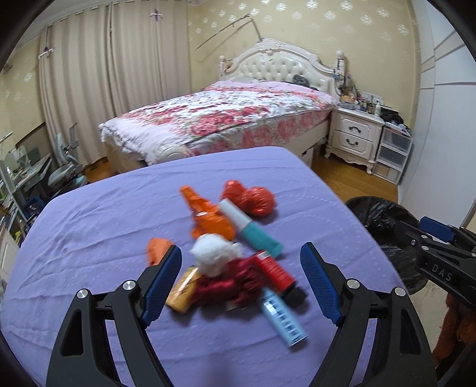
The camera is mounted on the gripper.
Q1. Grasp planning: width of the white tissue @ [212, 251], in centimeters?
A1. 3.7cm

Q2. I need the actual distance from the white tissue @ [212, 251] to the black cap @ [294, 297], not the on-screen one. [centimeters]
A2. 8.9cm

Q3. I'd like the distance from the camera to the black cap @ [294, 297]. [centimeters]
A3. 15.0cm

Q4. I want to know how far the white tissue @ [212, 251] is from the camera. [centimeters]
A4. 15.7cm

